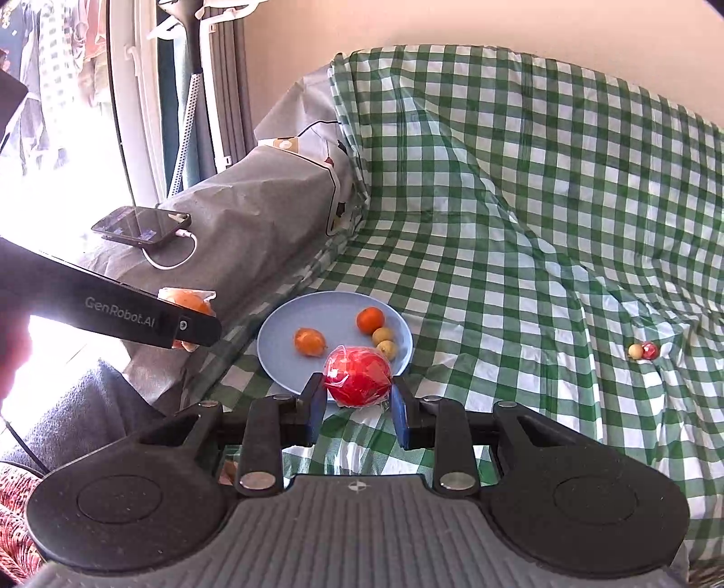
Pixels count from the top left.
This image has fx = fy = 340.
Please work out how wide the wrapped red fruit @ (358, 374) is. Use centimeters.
2.6 cm.
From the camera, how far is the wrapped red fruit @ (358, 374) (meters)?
0.125 m.
